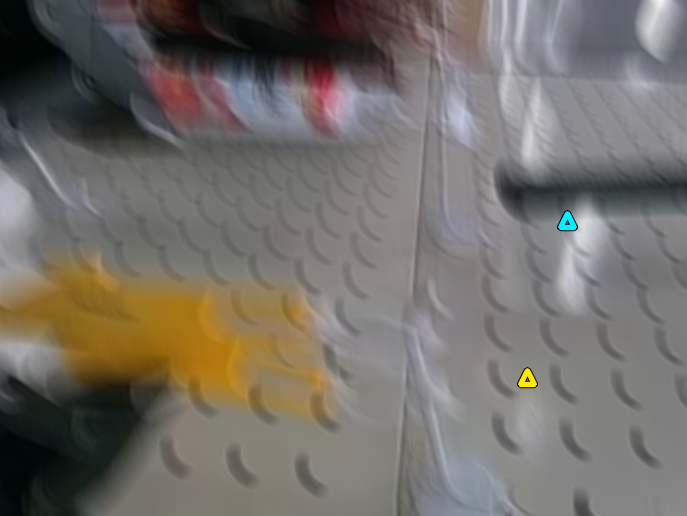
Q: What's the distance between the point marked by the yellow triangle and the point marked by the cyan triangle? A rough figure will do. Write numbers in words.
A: Fifteen centimetres
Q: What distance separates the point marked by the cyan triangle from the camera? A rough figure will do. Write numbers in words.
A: Thirty-two centimetres
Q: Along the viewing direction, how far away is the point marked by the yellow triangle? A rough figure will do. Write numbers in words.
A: Twenty-two centimetres
